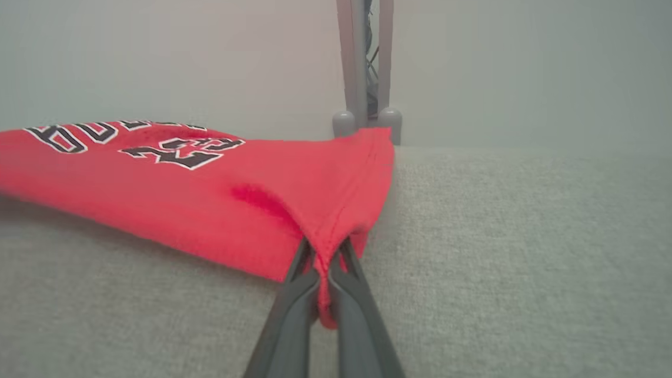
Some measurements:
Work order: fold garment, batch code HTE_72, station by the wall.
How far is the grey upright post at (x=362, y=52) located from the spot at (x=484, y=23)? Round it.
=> 6in
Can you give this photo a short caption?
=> Gripper pulling on a red printed garment
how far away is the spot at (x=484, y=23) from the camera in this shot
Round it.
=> 15in
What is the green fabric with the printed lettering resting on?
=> The fabric is red, on a grey surface.
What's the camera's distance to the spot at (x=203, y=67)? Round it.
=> 18in
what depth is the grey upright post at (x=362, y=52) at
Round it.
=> 17in
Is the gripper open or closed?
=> It is closed, pinching a bit of fabric.
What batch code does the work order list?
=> HTE_72
